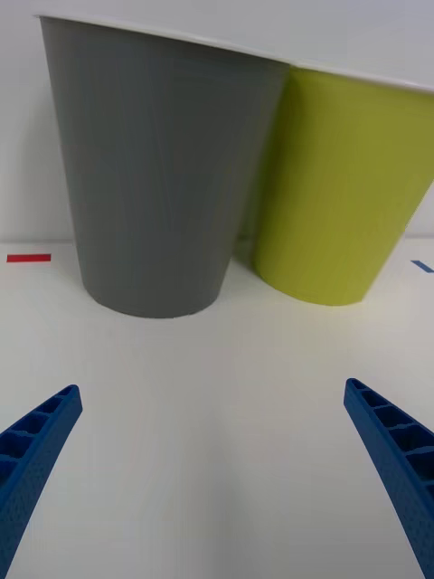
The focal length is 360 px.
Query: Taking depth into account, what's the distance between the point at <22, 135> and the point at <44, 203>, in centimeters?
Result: roughly 7.6 cm
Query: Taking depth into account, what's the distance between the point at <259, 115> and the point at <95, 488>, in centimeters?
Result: roughly 27.1 cm
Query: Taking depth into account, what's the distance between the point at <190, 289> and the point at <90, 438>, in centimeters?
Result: roughly 15.6 cm
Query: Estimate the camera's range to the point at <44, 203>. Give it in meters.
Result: The depth is 0.414 m.
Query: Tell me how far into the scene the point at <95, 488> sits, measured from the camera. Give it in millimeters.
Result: I'd estimate 204 mm.
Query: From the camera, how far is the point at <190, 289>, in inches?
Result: 13.3 in from the camera.
